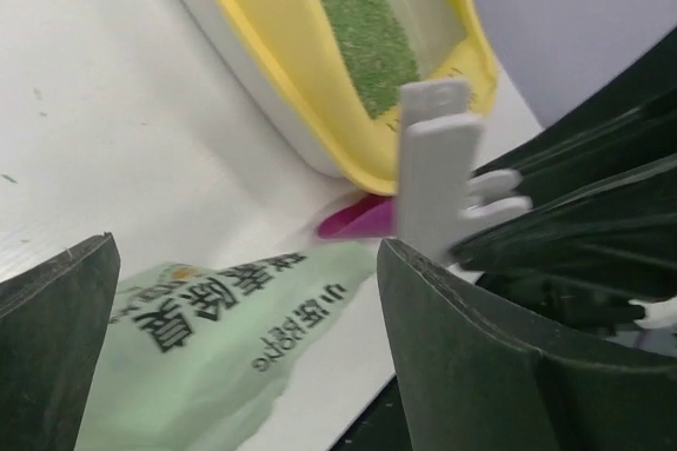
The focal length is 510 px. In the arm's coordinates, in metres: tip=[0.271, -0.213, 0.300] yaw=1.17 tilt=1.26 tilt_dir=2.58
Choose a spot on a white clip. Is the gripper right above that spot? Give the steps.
White clip: at (453, 205)
Going straight down, the gripper lands at: (154, 292)
Error right in the image ≈ 0.068 m
Error up in the image ≈ 0.018 m
Image right, in the arm's axes = (cos(yaw), sin(yaw)) = (cos(1.17), sin(1.17)) = (0.390, 0.921)
Image up, in the arm's axes = (-sin(yaw), cos(yaw)) = (-0.921, 0.390)
Move = error right × image right + error up × image up = 0.068 × (0.390, 0.921) + 0.018 × (-0.921, 0.390) = (0.010, 0.070) m
New position = tip + move = (0.271, -0.213) + (0.010, 0.070) = (0.281, -0.143) m
Length of the move = √(0.010² + 0.070²) = 0.071 m
Lined up (within 0.02 m)? 0.071 ≥ 0.02, so no
